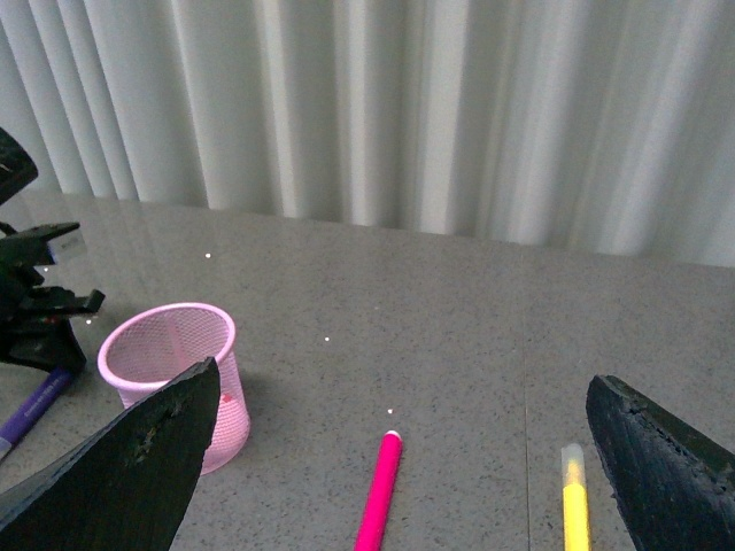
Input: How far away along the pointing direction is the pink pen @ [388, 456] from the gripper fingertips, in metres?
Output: 0.149 m
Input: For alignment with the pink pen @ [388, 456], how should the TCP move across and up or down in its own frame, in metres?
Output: right: 0.007 m, then down: 0.209 m
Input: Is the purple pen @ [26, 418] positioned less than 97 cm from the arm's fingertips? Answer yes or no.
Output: yes
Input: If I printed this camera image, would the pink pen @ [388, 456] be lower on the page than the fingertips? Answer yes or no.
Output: yes
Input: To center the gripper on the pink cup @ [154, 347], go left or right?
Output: left
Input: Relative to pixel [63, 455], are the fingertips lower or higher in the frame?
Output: higher
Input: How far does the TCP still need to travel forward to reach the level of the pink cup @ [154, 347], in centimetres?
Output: 19.8 cm
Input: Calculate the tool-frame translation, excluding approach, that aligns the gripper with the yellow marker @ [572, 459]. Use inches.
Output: right: 5.6 in, then down: 8.3 in
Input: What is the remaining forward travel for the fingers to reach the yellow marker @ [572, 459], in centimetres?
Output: 14.7 cm
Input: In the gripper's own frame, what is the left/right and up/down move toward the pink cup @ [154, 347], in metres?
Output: left: 0.171 m, then down: 0.147 m
